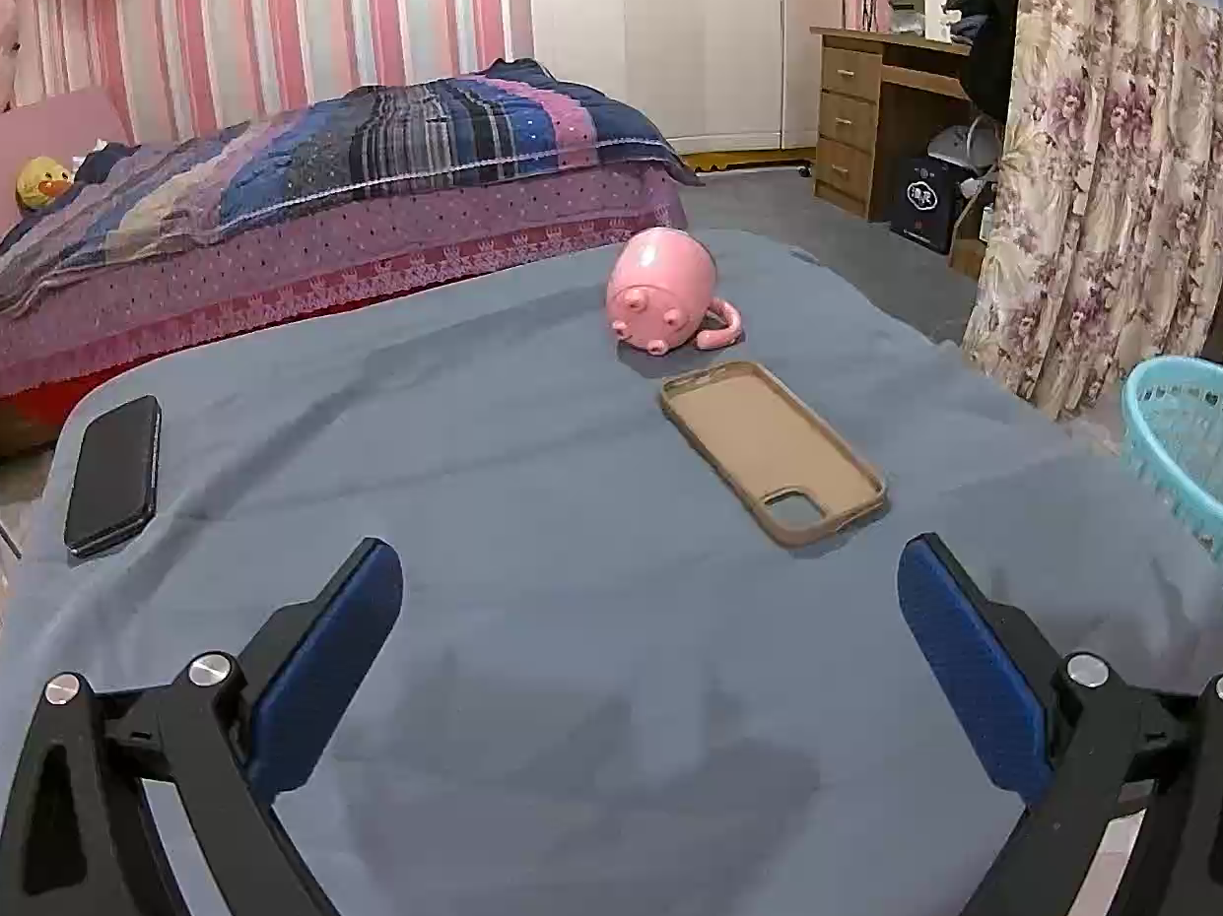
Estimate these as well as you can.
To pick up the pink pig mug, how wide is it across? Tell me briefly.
roughly 0.09m
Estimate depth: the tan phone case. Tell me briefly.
Maybe 0.36m.
